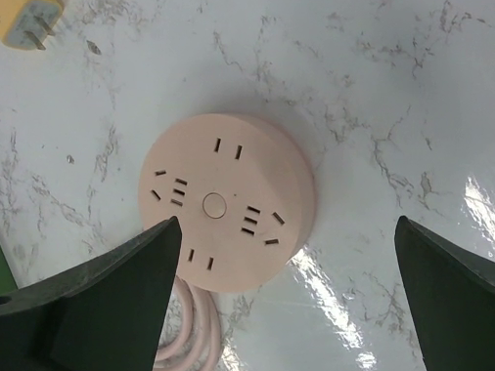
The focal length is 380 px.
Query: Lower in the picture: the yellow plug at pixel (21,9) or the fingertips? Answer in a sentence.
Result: The fingertips are lower in the picture.
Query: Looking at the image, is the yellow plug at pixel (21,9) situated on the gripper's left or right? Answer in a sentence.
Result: With respect to the fingers, the yellow plug at pixel (21,9) is located on the left.
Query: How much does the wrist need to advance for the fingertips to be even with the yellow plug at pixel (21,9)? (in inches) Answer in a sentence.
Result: Counting only the direction the gripper points, the yellow plug at pixel (21,9) is ahead of the jaw tips by 5.9 in.
